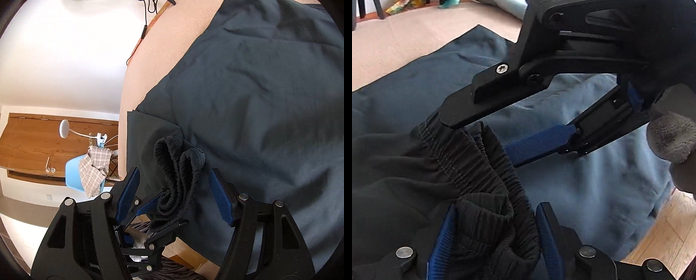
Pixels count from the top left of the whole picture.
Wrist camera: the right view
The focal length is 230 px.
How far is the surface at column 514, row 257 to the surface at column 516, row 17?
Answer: Roughly 446mm.
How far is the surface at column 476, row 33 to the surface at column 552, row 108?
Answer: Roughly 137mm.
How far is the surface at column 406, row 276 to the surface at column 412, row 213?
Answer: Roughly 63mm.
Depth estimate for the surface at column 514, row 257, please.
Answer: Roughly 96mm.
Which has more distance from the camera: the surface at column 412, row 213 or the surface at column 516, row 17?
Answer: The surface at column 516, row 17.
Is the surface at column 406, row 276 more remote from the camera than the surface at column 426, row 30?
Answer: Nope.
